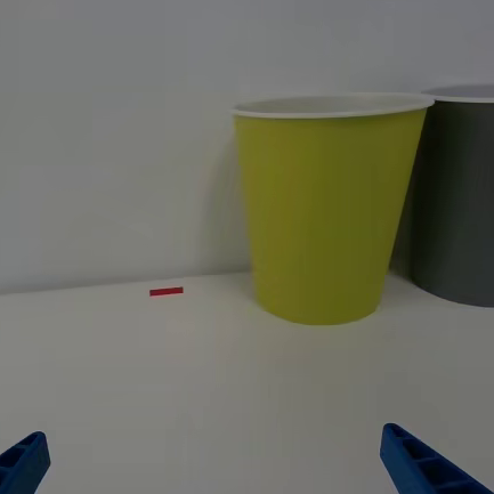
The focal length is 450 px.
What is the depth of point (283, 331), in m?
0.503
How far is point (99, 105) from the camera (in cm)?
53.7
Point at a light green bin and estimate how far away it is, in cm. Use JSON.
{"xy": [329, 219], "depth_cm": 43.8}
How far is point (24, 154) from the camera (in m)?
0.555
